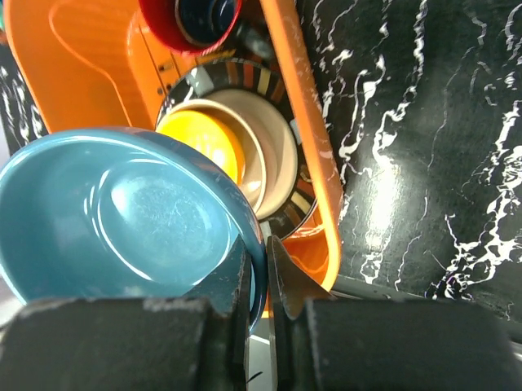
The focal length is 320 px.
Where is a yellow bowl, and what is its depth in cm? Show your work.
Pixel: (200, 130)
Edge pixels: (170, 114), (244, 162)
Span in the image = √((244 - 170)² + (162 - 114)²) = 88 px
Physical span ≈ 9.3 cm
Depth = focal length × physical span / span in the image = 320 × 9.3 / 88 = 33.8 cm
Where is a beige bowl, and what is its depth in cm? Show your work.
Pixel: (269, 124)
Edge pixels: (239, 90), (285, 199)
Span in the image = √((285 - 239)² + (199 - 90)²) = 118 px
Physical span ≈ 13.4 cm
Depth = focal length × physical span / span in the image = 320 × 13.4 / 118 = 36.3 cm
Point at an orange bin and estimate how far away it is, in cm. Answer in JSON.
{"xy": [96, 69], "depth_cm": 39.8}
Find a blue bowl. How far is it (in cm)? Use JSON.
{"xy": [111, 213], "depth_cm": 16.0}
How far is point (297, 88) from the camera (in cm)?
23.1
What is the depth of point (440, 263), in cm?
40.2
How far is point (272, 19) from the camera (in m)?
0.221
